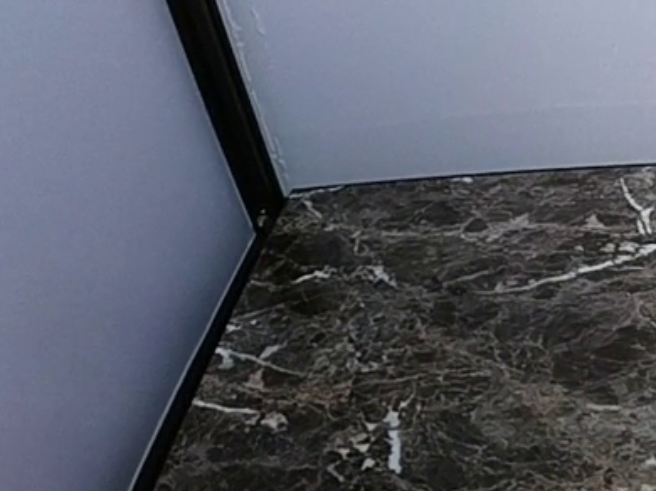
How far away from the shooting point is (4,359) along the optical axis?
0.269 metres

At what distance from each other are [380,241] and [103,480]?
25.6cm

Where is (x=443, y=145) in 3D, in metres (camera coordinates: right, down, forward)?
(0.099, -0.086, 0.485)

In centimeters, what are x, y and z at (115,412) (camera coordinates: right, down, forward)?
(-13.9, 10.8, 34.9)

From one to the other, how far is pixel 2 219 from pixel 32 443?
12.3 cm

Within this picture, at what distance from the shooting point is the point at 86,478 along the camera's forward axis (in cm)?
31.2

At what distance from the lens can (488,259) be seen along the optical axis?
1.234 ft

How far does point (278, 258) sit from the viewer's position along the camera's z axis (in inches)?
17.43

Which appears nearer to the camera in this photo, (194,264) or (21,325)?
(21,325)

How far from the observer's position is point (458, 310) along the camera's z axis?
0.347 meters

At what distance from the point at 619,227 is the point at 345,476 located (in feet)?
0.817

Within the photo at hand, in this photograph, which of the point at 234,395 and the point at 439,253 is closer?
the point at 234,395

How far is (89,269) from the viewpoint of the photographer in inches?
13.44

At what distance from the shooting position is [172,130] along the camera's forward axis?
44.1cm

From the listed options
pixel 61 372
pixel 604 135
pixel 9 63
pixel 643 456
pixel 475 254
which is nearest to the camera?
pixel 643 456

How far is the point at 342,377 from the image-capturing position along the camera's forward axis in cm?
32.9

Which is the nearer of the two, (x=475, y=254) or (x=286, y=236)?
(x=475, y=254)

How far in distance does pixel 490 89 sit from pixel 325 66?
0.451 ft

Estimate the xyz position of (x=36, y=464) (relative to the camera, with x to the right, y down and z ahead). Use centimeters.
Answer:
(-16.3, 12.0, 27.7)

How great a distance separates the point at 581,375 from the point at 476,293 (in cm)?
9.2

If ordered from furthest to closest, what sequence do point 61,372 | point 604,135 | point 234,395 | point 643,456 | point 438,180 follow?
point 438,180 > point 604,135 > point 234,395 > point 61,372 > point 643,456

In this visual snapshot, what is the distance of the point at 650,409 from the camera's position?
251 millimetres

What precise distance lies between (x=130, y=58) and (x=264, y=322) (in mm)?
213
